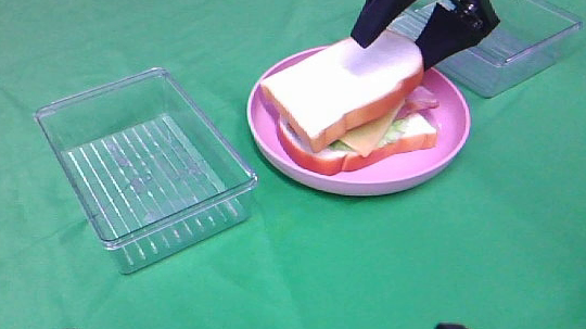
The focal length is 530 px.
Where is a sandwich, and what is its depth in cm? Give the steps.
Pixel: (352, 103)
Endpoints: (276, 132), (420, 82)
Size in pixels = sqrt((420 - 276)^2 + (132 - 82)^2) = 152 px
True size: about 13.8 cm
Distance from the camera = focal length * true size / size in pixels = 530 * 13.8 / 152 = 48.1 cm
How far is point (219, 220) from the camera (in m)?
0.448
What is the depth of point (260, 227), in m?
0.463
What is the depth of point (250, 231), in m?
0.460
